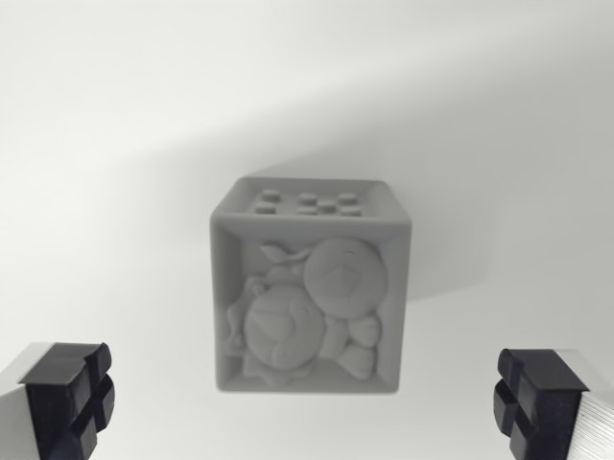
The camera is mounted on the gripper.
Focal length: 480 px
Q: How far is the surface at (96, 227) from me, looking through this camera? Measure in centimeters.
A: 18 cm
Q: Which is the more faraway one, the surface at (220, 89) or the surface at (194, 394)?
A: The surface at (194, 394)
Q: what is distance of the surface at (175, 249) to the camera
Measure in centimeters.
A: 18 cm
Q: what is distance of the surface at (422, 342) to the camera
Measure in centimeters.
A: 20 cm
Q: Find the depth of the surface at (411, 80). Measure in centimeters.
A: 17 cm
Q: I need the actual distance from the surface at (194, 394) to the surface at (286, 388), not the on-screen one. Measure in centimeters.
A: 8 cm
Q: What's the z-distance of the surface at (286, 388) from the camera? Measure in centimeters.
A: 14 cm
